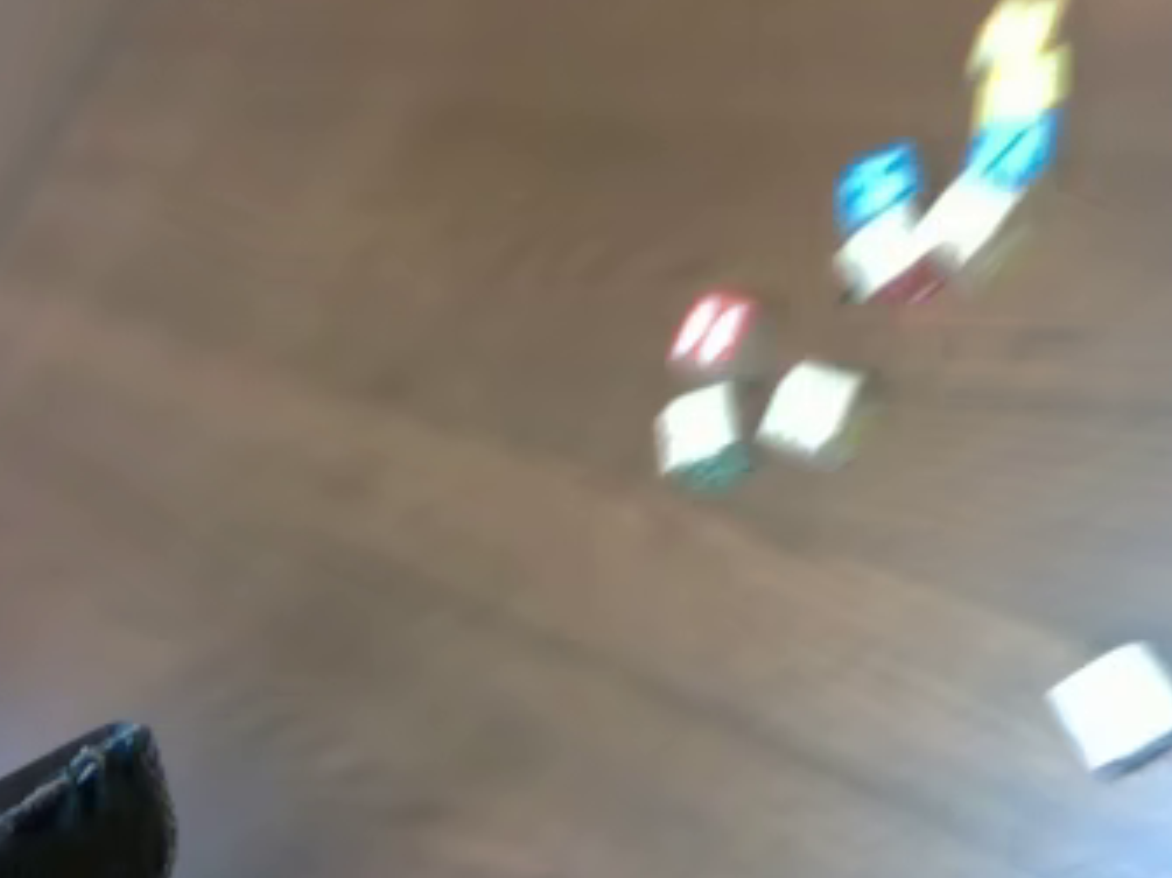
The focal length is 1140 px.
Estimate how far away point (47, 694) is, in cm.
65.1
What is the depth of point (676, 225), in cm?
59.5
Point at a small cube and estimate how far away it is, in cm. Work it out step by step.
Position in the image: (1121, 704)
Endpoints: (1071, 740), (1170, 680)
Size in pixels = √((1170 - 1071)² + (740 - 680)²) = 116 px
True size ≈ 3.8 cm
Distance = focal length × true size / size in pixels = 1140 × 3.8 / 116 = 37.3 cm
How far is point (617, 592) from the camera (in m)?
0.516
